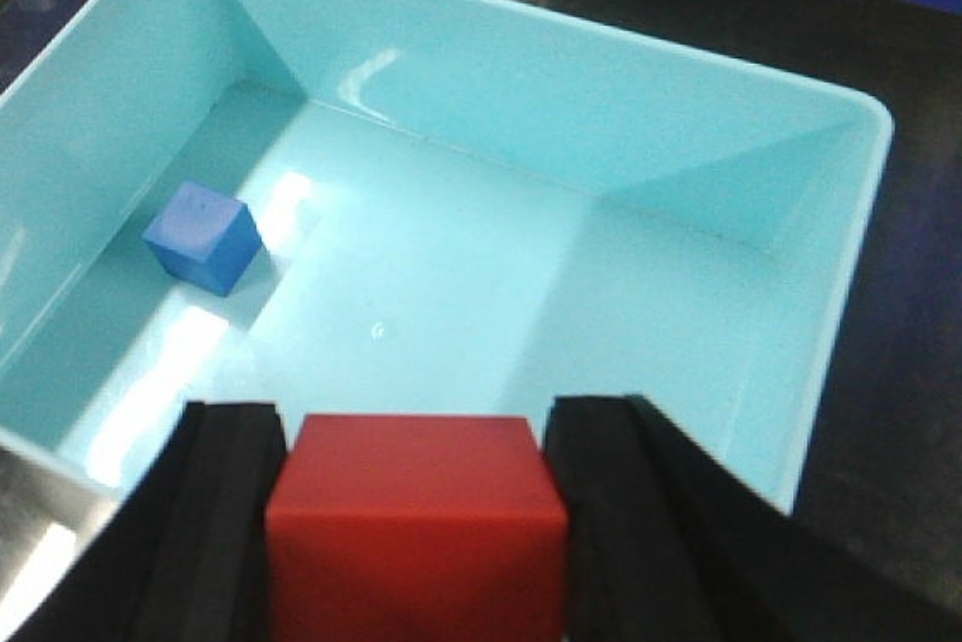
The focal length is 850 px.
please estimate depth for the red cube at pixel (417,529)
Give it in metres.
That's 0.094 metres.
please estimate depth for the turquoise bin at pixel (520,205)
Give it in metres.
That's 0.416 metres.
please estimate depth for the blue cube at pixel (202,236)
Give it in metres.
That's 0.374 metres.
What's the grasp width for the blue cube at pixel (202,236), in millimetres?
My estimate is 45 millimetres.
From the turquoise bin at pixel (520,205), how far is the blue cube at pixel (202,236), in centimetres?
Just about 15.2 centimetres.
